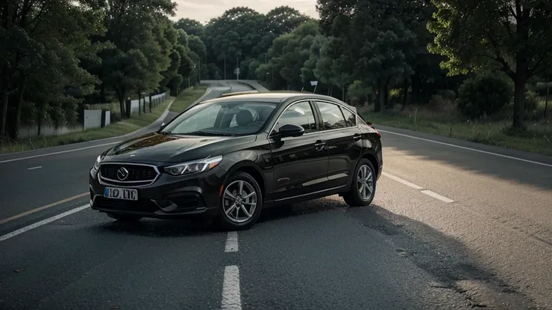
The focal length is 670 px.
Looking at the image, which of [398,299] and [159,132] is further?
[159,132]

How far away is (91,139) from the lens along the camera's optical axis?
98.7ft

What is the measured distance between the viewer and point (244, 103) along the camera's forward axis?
9070 millimetres

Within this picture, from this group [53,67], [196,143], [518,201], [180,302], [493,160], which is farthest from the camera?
[53,67]

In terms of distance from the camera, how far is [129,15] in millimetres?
49281

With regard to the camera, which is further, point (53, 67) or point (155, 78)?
point (155, 78)

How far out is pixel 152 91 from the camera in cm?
5606

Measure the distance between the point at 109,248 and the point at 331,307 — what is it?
291 centimetres

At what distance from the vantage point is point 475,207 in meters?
9.66

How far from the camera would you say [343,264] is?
20.3 ft

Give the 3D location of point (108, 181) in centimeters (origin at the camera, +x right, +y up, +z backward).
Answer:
(-193, -31, -772)

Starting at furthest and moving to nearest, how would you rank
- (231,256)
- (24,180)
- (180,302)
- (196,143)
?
1. (24,180)
2. (196,143)
3. (231,256)
4. (180,302)

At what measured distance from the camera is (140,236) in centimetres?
750

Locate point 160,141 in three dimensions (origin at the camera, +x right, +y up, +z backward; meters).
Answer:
(-1.42, 0.17, -8.20)

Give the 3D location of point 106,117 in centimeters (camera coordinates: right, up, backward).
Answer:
(-1036, 226, -4078)

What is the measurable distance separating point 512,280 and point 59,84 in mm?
28322

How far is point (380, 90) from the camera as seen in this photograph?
180 feet

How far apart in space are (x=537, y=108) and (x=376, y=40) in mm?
14111

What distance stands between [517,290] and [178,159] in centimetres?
380

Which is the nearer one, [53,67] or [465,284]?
[465,284]

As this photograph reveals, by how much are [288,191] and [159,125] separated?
3645cm

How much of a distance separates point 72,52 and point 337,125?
24.1 meters

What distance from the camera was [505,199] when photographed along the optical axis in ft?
33.9
